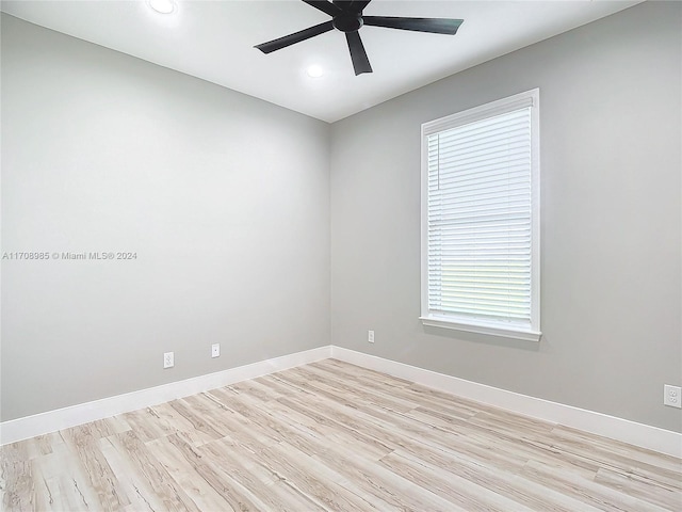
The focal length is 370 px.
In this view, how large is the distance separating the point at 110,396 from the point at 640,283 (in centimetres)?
385

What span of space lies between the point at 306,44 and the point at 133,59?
1.43m

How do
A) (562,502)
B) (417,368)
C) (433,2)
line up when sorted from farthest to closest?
(417,368), (433,2), (562,502)

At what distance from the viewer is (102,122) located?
2.87m

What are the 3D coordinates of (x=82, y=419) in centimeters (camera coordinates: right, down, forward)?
(-189, 120, 273)

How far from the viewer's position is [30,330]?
255 centimetres

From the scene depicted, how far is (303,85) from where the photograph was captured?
11.7 feet

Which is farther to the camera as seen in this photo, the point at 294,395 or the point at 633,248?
the point at 294,395

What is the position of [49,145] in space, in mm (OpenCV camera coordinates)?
(-2064, -781, 2635)

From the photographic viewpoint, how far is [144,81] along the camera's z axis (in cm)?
309

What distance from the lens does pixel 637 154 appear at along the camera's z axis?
2402mm

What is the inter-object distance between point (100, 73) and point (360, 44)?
80.9 inches

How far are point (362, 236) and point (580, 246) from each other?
6.99 ft

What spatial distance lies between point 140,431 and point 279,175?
8.73 ft

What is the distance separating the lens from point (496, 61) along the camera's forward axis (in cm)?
306

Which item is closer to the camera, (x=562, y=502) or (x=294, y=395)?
(x=562, y=502)

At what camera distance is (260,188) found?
3883mm

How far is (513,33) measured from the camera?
8.89 ft

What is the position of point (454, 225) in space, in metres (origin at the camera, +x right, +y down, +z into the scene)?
(1.02, -0.27, 3.35)

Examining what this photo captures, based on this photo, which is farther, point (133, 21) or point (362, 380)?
point (362, 380)

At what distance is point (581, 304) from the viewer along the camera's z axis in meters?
2.62

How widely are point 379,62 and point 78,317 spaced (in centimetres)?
310

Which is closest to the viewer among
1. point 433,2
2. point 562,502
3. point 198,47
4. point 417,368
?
point 562,502
